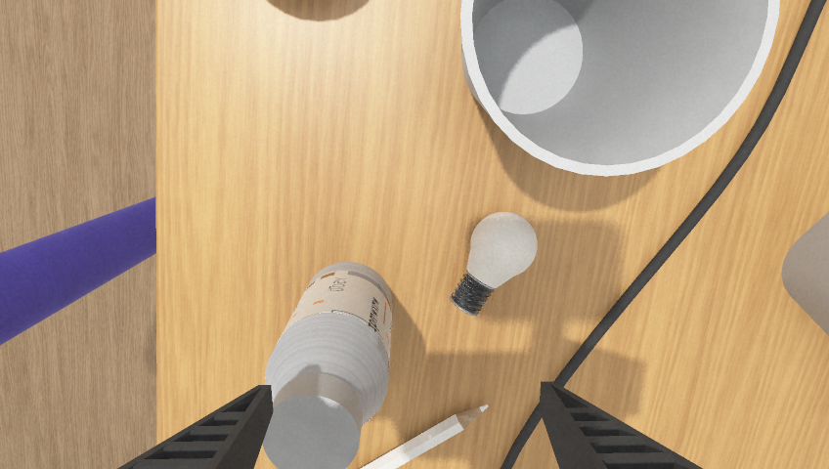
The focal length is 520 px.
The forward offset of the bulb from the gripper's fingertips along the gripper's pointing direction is 98mm.
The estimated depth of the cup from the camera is 208mm.
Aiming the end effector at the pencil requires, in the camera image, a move down.
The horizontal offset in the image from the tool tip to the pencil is 10mm right.
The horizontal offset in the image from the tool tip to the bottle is 26mm left.
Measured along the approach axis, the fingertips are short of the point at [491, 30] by 125mm.
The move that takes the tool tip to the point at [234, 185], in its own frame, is 84mm left, 37mm up and 127mm forward.
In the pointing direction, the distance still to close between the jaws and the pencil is 117mm.
